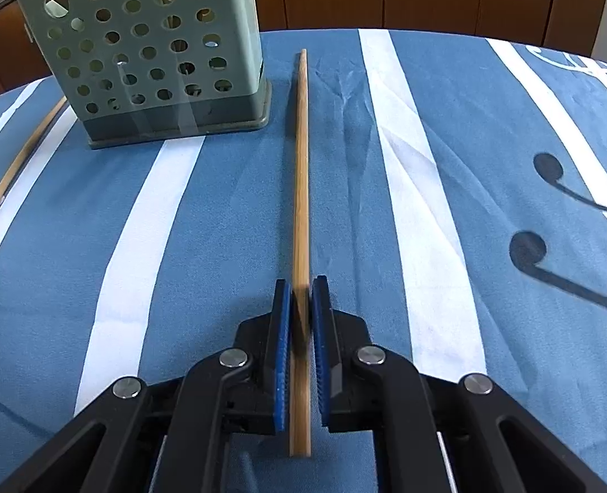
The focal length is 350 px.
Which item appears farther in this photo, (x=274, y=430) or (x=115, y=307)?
(x=115, y=307)

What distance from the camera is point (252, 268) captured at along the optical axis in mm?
143

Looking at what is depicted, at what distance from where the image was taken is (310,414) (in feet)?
0.355

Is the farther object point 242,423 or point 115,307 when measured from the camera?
point 115,307

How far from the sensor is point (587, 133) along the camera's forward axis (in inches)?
7.04

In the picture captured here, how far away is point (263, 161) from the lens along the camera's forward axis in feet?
0.586

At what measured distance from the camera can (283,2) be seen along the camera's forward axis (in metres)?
1.034

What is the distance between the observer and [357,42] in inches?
9.94

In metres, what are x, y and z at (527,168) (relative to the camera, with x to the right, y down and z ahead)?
(0.127, -0.040, 0.163)

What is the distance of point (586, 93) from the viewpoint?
209 mm

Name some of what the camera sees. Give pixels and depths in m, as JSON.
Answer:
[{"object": "striped cloth", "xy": [470, 232], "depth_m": 0.144}, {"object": "chopstick", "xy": [300, 175], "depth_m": 0.164}]

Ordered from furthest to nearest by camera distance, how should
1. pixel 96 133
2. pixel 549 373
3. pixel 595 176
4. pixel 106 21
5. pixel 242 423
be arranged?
1. pixel 96 133
2. pixel 595 176
3. pixel 106 21
4. pixel 549 373
5. pixel 242 423

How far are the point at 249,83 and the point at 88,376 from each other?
0.165 meters

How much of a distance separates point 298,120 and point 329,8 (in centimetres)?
119.0

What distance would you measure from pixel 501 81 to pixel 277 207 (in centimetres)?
20.8

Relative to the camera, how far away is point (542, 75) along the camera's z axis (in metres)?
0.223

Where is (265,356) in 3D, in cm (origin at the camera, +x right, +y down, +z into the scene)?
(-0.9, 2.7, 8.2)

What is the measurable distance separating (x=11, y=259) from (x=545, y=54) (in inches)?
18.95
